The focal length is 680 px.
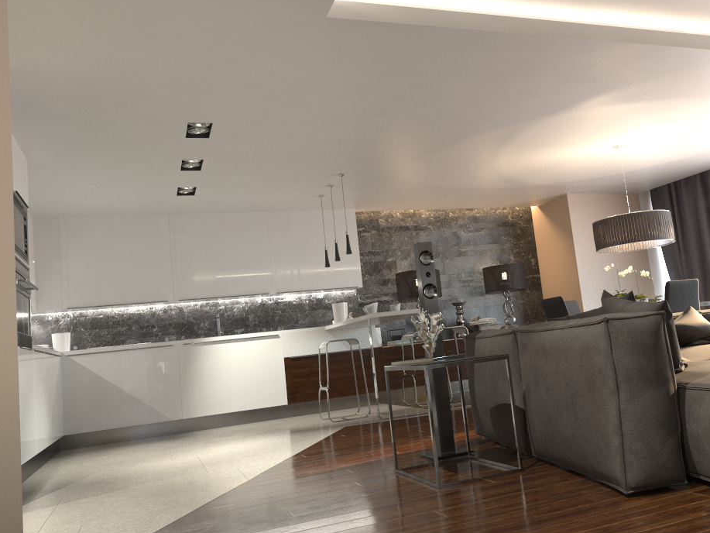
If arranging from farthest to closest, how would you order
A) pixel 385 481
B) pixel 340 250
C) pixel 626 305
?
1. pixel 340 250
2. pixel 385 481
3. pixel 626 305

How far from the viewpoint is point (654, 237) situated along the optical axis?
6438mm

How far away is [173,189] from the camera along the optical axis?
719cm

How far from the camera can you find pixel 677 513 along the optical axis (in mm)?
2207

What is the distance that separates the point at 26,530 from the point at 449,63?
3.56 m

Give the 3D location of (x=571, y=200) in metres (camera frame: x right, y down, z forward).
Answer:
(3.01, -0.92, 9.19)

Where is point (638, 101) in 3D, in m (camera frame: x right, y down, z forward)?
(2.41, -1.41, 5.56)

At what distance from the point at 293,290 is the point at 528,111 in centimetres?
403

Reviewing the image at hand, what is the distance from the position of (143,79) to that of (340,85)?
1.27 m

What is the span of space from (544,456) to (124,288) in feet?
19.5

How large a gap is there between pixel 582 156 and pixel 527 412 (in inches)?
181

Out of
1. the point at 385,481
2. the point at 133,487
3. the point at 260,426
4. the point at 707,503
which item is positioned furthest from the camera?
the point at 260,426

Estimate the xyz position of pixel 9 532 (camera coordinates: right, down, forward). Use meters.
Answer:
(-1.02, 0.79, 2.17)

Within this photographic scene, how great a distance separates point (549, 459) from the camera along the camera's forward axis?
325cm

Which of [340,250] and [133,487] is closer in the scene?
[133,487]

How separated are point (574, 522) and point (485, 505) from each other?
471 millimetres

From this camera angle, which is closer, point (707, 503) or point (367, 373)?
point (707, 503)

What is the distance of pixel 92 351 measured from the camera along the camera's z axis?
7532 millimetres

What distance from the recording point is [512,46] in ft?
14.2

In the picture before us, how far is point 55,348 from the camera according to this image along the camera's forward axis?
779cm

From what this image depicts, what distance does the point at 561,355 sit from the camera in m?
2.92

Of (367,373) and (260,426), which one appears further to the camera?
(367,373)

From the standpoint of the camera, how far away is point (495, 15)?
4.24 meters
